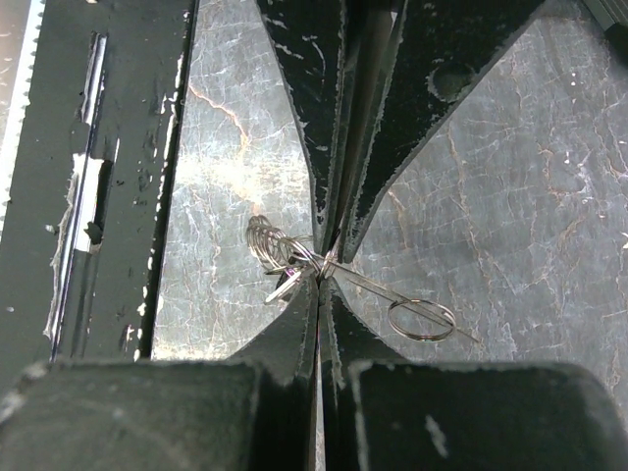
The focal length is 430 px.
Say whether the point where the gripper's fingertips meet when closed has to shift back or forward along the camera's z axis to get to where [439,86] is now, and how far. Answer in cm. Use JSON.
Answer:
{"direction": "back", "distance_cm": 6.9}

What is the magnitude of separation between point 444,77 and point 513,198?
0.828 ft

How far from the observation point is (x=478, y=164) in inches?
12.01

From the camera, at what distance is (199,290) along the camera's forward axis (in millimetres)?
303

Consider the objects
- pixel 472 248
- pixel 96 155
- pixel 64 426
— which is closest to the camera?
pixel 64 426

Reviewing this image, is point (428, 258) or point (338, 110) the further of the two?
point (428, 258)

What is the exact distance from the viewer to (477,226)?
11.78 inches

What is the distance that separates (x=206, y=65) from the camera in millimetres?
326

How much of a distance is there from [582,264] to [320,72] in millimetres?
283

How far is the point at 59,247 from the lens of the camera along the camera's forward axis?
12.15 inches

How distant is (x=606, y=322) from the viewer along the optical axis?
0.938 ft

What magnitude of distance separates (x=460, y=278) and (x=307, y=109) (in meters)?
0.23

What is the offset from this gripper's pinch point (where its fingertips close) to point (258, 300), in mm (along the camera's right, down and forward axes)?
(-41, 29, 151)

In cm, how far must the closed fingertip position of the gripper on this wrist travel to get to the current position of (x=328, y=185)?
4.6

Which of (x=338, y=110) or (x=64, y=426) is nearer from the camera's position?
(x=64, y=426)

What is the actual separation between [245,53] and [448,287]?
231 millimetres

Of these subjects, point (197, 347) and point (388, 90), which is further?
point (197, 347)

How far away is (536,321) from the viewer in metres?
0.29

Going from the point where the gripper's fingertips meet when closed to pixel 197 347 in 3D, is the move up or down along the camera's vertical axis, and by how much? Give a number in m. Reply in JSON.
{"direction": "down", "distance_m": 0.061}

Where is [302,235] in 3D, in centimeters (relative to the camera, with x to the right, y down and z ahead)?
(-0.8, 0.0, 29.9)

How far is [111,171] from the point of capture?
318 mm

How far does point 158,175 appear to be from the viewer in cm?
31.6

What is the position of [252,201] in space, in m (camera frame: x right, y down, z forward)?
(-0.044, -0.025, 0.310)

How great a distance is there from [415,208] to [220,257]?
0.14m

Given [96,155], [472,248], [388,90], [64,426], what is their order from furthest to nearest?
[96,155]
[472,248]
[388,90]
[64,426]

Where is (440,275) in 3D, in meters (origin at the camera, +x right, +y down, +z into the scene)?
(0.089, 0.028, 0.296)

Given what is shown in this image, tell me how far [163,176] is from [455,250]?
0.719ft
